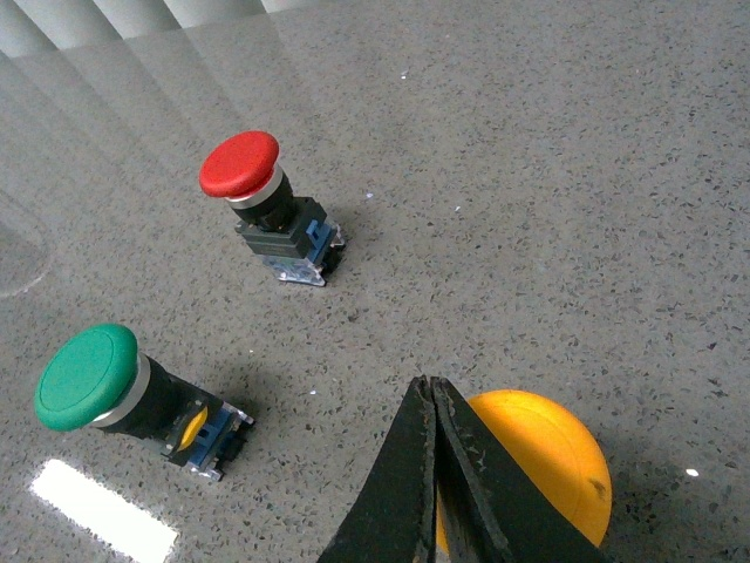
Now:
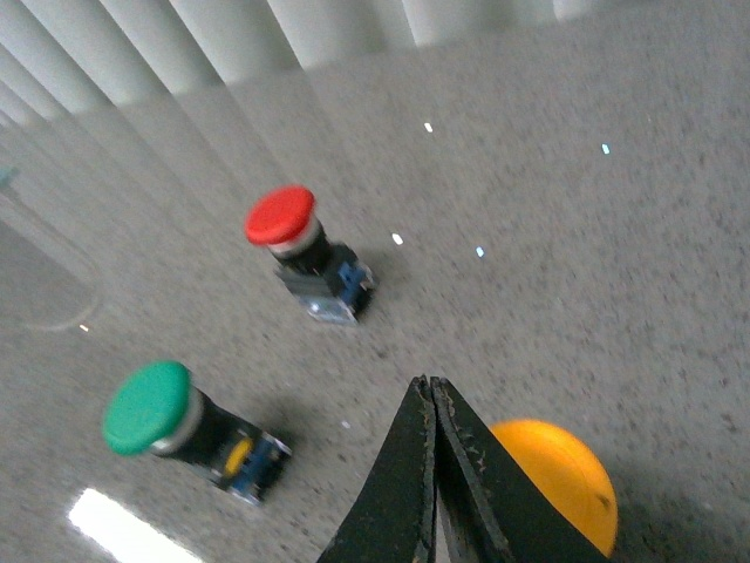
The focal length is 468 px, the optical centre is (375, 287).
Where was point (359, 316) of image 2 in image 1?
[327, 276]
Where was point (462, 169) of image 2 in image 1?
[439, 122]
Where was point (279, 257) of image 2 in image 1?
[240, 212]
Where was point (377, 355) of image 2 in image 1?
[348, 319]
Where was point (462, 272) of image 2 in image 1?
[438, 231]
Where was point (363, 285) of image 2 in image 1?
[333, 244]
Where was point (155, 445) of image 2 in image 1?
[98, 418]
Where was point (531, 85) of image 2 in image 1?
[513, 34]
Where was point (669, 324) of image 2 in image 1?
[656, 285]
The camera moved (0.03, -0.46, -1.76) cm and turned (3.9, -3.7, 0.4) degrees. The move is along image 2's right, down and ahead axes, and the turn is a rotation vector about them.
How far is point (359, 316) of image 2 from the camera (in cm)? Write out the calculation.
Same point in image 1: (327, 276)
Lens distortion: small
Corrected for the turn = (327, 276) rotated by (-3.9, 3.7, -0.4) degrees = (357, 308)
Shift in y = 308 - 316 = -8 px, too small to triangulate
Depth by eye ~ 26.4 cm
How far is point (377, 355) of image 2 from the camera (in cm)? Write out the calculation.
Same point in image 1: (348, 319)
Lens distortion: small
Corrected for the turn = (348, 319) rotated by (-3.9, 3.7, -0.4) degrees = (379, 351)
Shift in y = 351 - 355 = -4 px, too small to triangulate
Depth by eye ~ 24.2 cm
